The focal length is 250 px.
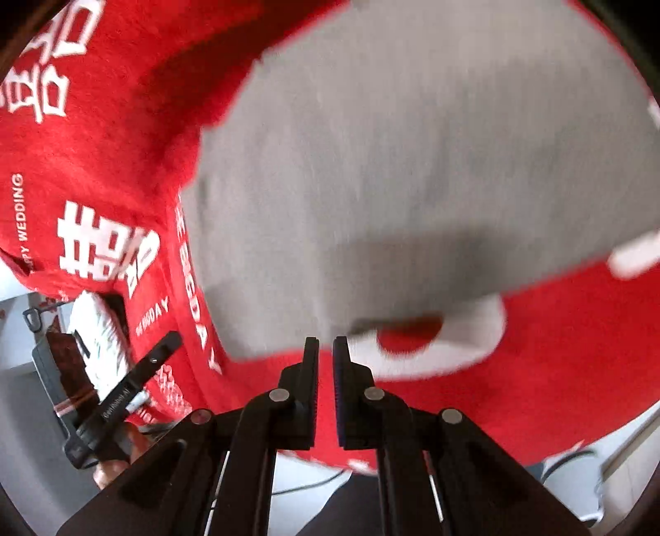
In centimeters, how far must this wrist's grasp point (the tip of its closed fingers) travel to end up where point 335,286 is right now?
4.1

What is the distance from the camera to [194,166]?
0.302 m

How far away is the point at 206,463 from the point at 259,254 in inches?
6.08

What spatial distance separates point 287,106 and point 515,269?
193mm

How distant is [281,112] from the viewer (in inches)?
6.76

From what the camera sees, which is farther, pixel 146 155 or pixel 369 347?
pixel 146 155

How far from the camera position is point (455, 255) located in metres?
0.111

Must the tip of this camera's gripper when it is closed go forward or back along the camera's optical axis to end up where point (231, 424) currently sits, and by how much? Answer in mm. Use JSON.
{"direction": "back", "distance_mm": 60}

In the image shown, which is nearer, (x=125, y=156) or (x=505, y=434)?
(x=505, y=434)

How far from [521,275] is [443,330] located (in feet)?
0.168

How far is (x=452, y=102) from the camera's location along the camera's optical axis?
0.098 m

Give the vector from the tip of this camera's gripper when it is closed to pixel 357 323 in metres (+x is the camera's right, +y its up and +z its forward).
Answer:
(0.019, 0.010, 0.020)

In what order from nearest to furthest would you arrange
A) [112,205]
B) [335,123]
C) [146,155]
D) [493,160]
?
[493,160], [335,123], [146,155], [112,205]

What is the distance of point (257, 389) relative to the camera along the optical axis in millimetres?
246

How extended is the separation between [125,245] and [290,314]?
1.784ft

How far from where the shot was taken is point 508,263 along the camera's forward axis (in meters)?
0.095

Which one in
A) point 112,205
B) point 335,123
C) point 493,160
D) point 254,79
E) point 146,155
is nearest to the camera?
point 493,160

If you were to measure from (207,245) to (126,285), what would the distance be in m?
0.635

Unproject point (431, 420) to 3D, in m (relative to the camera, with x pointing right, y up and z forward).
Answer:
(0.035, -0.045, 0.068)

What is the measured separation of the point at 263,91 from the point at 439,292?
22.9 centimetres

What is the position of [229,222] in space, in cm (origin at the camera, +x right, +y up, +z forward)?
(-8.4, 5.1, 21.1)

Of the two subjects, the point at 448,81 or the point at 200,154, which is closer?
the point at 448,81

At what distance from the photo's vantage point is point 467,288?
11.0cm

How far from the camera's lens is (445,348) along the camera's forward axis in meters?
0.126

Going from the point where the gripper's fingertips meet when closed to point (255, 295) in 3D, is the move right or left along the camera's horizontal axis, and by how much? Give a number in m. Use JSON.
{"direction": "left", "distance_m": 0.055}

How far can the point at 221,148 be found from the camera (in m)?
0.223

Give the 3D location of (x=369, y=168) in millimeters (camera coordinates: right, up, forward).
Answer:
(26, 63, 131)
